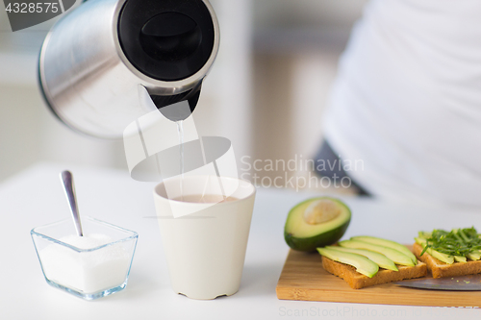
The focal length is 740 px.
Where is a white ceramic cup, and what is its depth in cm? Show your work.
Position in the image: (205, 235)
Edge pixels: (204, 176), (206, 299)
Apparent size = √((206 - 204)² + (299 - 176)²) = 123 px
True size ≈ 10.5 cm
Distance = focal length · true size / apparent size = 740 · 10.5 / 123 = 63.2 cm
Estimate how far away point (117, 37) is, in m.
0.571
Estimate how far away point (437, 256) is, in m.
0.665
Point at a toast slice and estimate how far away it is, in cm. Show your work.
Position in the image: (375, 280)
Edge pixels: (324, 268), (425, 274)
Apparent size = √((425 - 324)² + (274 - 268)²) = 101 px
True size ≈ 8.9 cm
Distance = focal length · true size / apparent size = 740 · 8.9 / 101 = 65.2 cm
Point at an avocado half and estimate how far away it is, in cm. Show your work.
Position in the image: (315, 232)
Edge pixels: (284, 235), (350, 216)
Apparent size = √((350 - 284)² + (235 - 216)²) = 69 px
True size ≈ 6.6 cm
Distance = focal length · true size / apparent size = 740 · 6.6 / 69 = 70.8 cm
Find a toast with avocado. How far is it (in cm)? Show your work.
Position in the image: (370, 261)
Edge pixels: (322, 258), (426, 267)
Apparent size = √((426 - 322)² + (267 - 258)²) = 104 px
True size ≈ 9.3 cm
Distance = focal length · true size / apparent size = 740 · 9.3 / 104 = 66.2 cm
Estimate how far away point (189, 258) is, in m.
0.624
